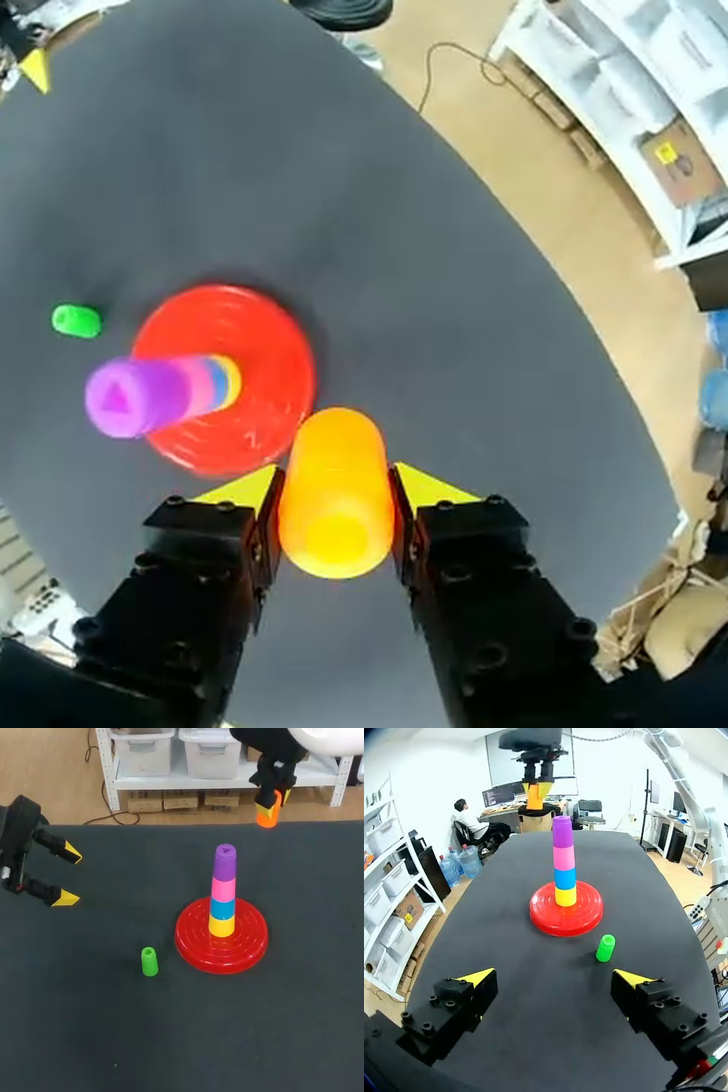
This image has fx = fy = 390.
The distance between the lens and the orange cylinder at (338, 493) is nine centimetres.
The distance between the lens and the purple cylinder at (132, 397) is thirteen centimetres.
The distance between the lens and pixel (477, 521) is eight centimetres.
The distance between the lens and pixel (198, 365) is twenty-three centimetres.
